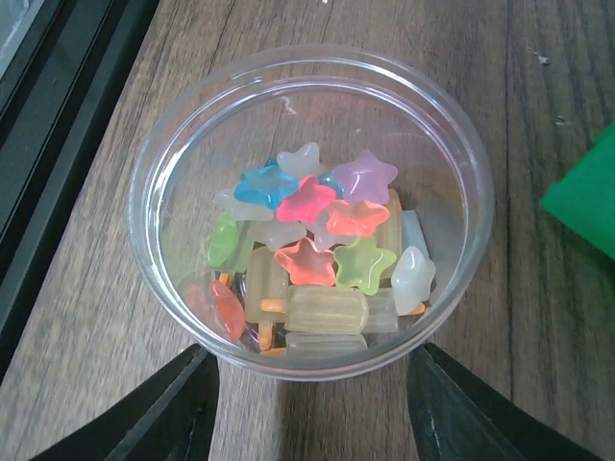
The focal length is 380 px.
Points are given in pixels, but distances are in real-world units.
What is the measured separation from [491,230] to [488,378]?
0.174 feet

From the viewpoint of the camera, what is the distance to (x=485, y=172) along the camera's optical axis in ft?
0.483

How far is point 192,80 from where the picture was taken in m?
0.181

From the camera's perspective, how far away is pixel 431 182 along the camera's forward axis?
0.147 meters

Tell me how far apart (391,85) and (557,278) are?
100 millimetres

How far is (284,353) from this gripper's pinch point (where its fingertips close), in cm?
2.5

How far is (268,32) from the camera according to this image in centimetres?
18.9

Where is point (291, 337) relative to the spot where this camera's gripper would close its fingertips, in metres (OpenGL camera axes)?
(-0.006, 0.000, -0.024)

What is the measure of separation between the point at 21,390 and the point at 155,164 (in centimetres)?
9.7

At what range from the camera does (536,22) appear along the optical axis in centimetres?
17.7

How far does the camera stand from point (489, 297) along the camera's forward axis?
13.3 centimetres

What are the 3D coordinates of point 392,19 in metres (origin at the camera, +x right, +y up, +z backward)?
(0.043, 0.105, -0.185)

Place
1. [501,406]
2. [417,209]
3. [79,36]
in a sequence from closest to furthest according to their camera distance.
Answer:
[501,406]
[417,209]
[79,36]

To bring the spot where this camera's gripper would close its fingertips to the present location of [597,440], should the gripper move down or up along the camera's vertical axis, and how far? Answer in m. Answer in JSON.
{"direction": "down", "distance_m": 0.030}

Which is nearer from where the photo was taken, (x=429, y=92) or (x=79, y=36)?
(x=429, y=92)

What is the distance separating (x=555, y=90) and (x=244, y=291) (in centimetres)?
15.8

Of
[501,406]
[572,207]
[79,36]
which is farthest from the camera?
[79,36]

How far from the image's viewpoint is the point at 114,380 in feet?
0.435

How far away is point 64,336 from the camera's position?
14.0 cm

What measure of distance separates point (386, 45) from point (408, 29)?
0.015 metres

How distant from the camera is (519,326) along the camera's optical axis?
0.129m

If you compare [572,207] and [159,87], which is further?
[159,87]

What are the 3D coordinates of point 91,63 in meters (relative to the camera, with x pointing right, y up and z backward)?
(-0.109, 0.085, -0.190)

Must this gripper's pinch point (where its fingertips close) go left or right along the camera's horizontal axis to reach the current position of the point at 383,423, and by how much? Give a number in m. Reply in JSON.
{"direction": "right", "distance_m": 0.024}

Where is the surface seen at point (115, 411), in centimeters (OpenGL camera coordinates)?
(-3.1, -2.9, -6.0)

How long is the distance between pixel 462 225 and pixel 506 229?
1.8cm

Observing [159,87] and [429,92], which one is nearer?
[429,92]
